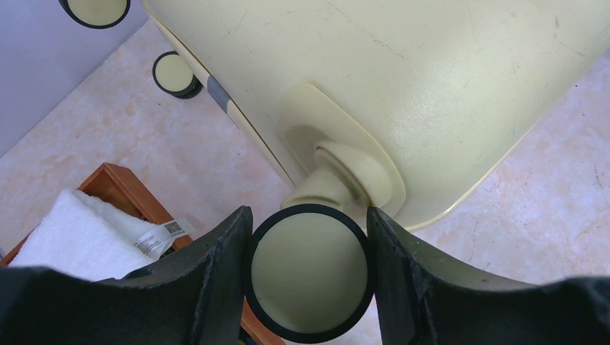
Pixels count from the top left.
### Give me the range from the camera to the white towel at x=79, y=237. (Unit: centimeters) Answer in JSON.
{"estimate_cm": 32.5}

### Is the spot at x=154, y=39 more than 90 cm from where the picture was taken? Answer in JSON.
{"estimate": false}

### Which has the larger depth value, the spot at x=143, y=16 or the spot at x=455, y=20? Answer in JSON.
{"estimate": "spot at x=143, y=16"}

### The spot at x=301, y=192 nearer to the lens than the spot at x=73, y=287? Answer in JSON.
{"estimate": false}

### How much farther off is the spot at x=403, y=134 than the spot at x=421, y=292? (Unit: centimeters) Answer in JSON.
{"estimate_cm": 6.2}

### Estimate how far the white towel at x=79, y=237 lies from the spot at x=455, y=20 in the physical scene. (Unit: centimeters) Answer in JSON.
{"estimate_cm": 38.7}

